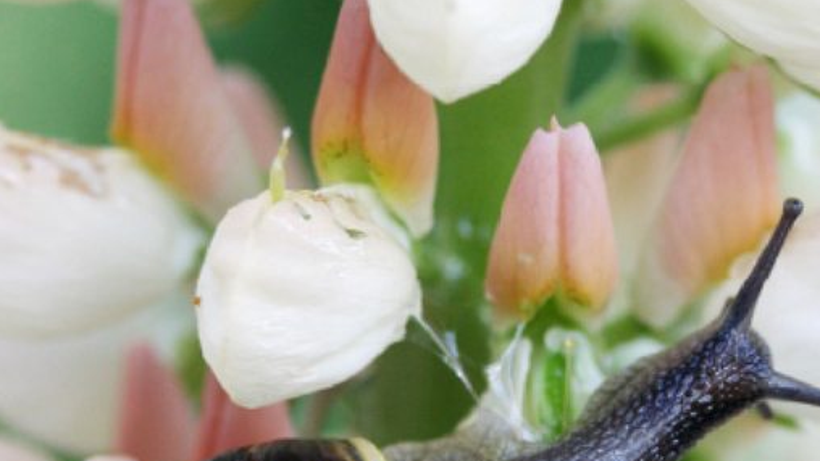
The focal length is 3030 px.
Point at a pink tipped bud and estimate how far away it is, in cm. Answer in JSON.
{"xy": [712, 194], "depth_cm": 17.1}
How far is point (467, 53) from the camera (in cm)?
15.5
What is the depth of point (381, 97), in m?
0.16
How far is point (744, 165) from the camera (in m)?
0.17
